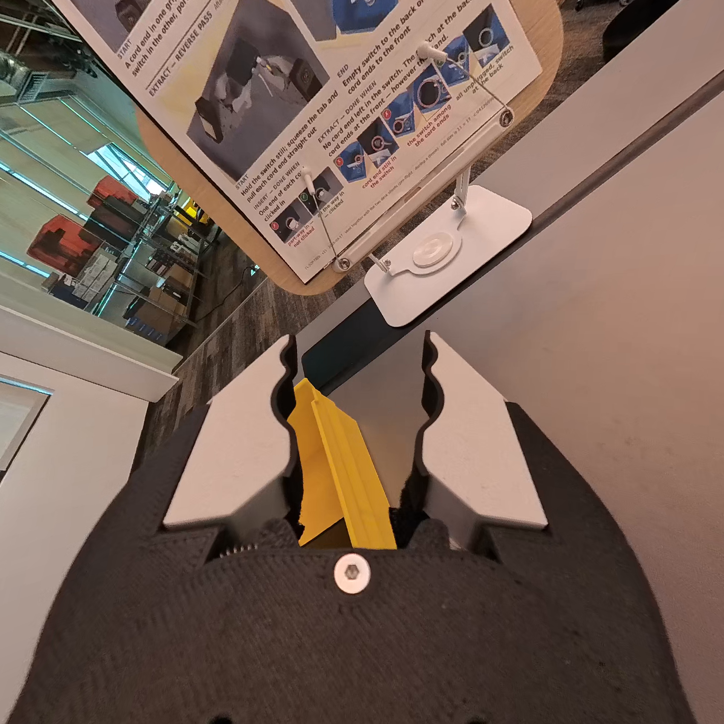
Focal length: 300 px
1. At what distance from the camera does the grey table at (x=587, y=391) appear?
25.8 cm
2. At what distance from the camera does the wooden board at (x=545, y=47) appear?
25.9 cm
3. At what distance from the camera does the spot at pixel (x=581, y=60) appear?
153.2 cm
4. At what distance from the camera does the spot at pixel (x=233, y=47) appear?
24.7 cm
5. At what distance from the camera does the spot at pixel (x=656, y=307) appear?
25.7 cm
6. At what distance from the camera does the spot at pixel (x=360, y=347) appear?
45.9 cm
